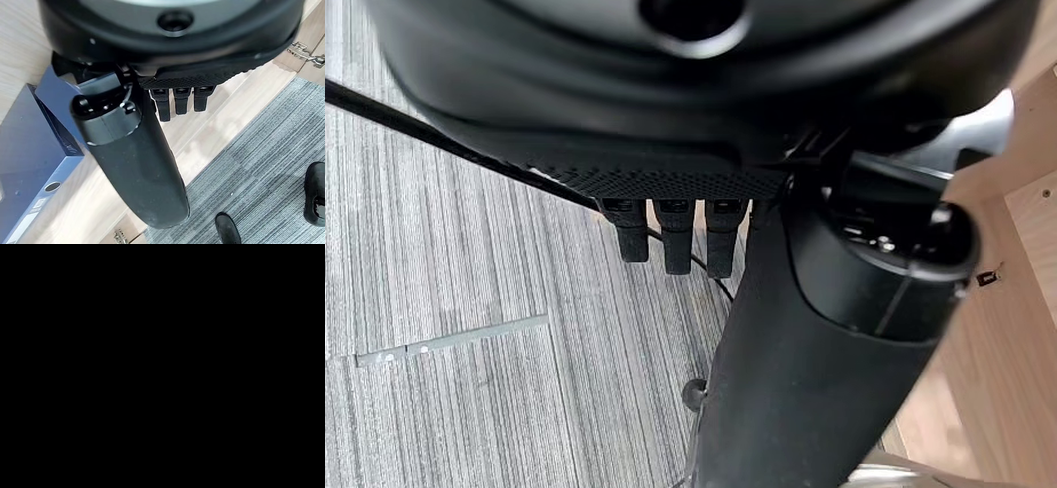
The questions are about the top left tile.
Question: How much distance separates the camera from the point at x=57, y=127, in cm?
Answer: Maybe 26.1 cm.

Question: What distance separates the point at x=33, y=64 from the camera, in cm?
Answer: Maybe 27.0 cm.

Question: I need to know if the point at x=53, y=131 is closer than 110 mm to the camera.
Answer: no

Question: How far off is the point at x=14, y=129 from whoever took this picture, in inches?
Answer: Around 12.0 in.

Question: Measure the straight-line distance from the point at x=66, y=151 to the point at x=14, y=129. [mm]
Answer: Looks like 167 mm.

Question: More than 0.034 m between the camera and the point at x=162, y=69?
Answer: yes

